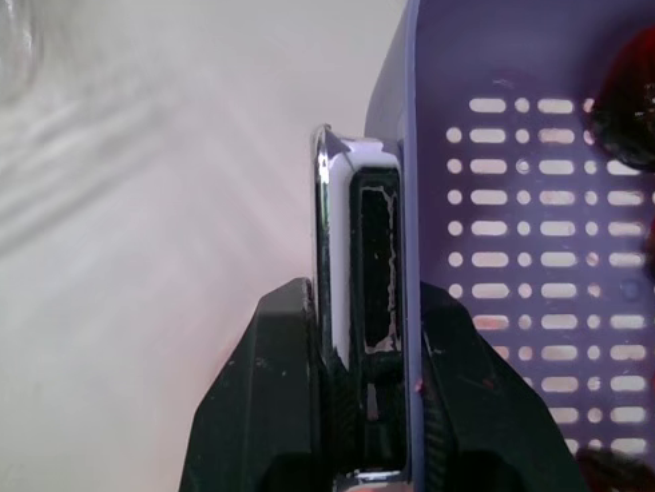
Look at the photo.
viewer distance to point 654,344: 5 inches.
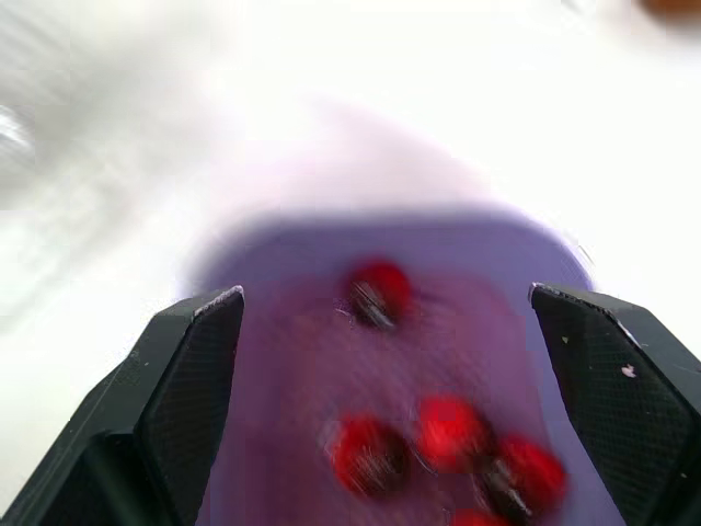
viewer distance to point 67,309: 9 inches.
